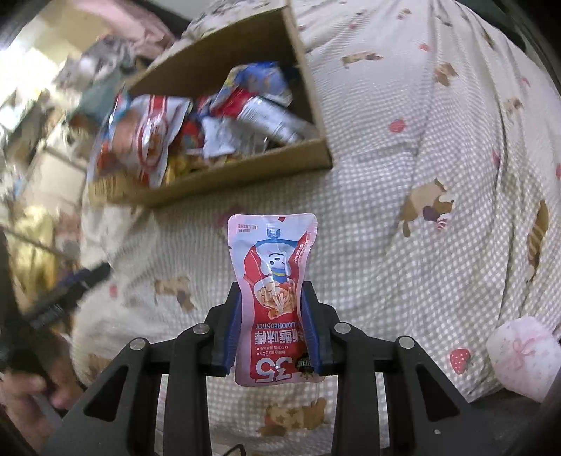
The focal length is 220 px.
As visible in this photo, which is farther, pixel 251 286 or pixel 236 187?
pixel 236 187

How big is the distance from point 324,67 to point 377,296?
1.113 feet

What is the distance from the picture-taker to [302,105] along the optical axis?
0.762 feet

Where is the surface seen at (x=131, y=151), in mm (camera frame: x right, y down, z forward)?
(-148, -86, 181)

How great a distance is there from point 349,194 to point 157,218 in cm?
26.2

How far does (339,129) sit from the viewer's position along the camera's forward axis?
0.224m

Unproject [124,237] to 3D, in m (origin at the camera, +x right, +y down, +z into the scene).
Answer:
(-0.239, 0.007, 0.291)

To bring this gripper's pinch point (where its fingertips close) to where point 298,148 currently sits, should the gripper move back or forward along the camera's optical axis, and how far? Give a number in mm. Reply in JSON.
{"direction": "forward", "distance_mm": 21}

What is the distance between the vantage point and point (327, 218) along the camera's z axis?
0.197 m

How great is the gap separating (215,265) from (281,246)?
126 mm

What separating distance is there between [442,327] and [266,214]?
0.666 ft

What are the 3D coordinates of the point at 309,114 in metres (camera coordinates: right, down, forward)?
(0.046, -0.141, 0.228)

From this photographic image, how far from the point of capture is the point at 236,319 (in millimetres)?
90

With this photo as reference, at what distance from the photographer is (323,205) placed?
20.1cm

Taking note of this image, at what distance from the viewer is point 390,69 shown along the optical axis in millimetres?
212

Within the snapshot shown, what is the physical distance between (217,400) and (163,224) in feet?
0.767

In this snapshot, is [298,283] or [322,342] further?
[298,283]

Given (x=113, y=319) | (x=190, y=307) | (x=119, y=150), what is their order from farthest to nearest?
(x=113, y=319) → (x=190, y=307) → (x=119, y=150)

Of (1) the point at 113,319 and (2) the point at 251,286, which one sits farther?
(1) the point at 113,319

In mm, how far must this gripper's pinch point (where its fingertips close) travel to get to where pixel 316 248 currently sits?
79

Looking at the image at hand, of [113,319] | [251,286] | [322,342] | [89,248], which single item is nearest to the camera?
[322,342]

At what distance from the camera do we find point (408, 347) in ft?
0.198

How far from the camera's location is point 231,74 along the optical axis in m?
0.190

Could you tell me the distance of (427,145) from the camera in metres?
0.172

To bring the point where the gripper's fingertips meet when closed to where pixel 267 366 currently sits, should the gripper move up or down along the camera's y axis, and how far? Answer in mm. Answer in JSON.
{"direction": "down", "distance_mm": 29}

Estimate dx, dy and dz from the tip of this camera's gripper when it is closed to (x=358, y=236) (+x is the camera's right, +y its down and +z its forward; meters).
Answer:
(0.076, -0.034, 0.052)

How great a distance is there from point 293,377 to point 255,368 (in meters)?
0.020
